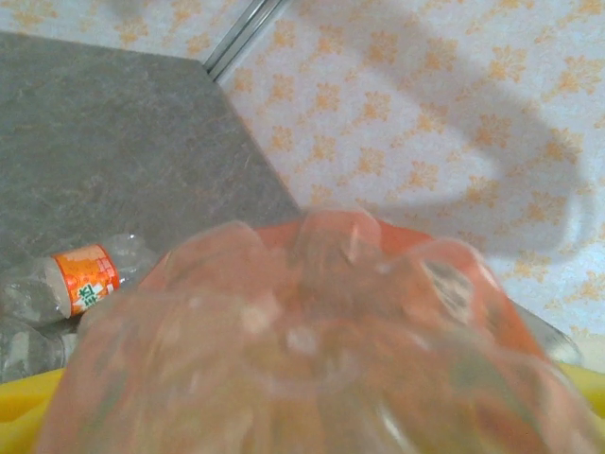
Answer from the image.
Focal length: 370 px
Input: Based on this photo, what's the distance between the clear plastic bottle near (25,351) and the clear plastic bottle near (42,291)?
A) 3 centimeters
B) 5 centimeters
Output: B
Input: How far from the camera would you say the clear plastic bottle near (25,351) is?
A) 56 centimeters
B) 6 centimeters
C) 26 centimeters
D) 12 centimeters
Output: C
